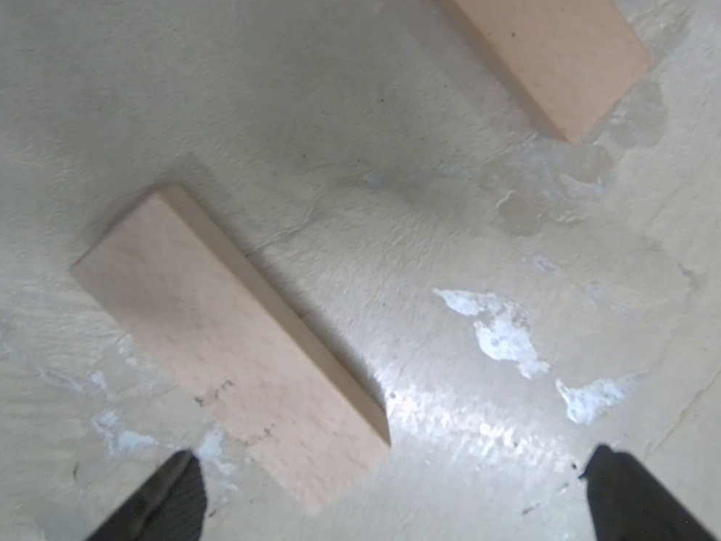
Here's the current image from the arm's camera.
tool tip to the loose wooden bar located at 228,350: 58 mm
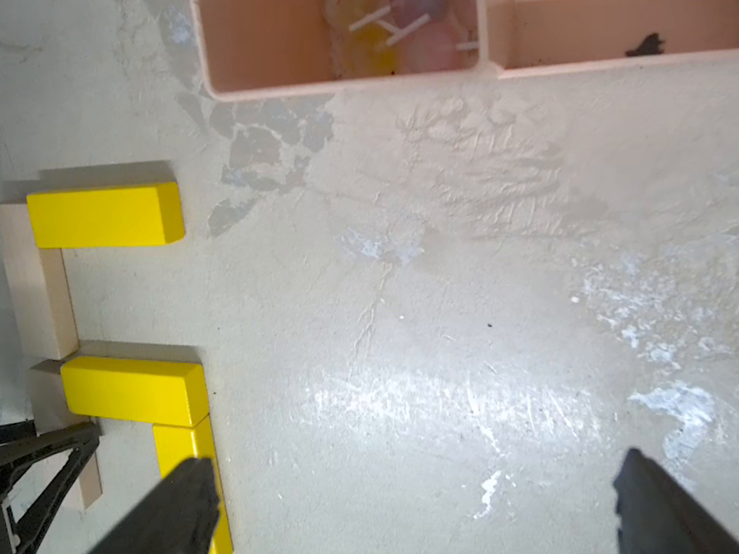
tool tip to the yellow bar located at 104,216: 252 mm
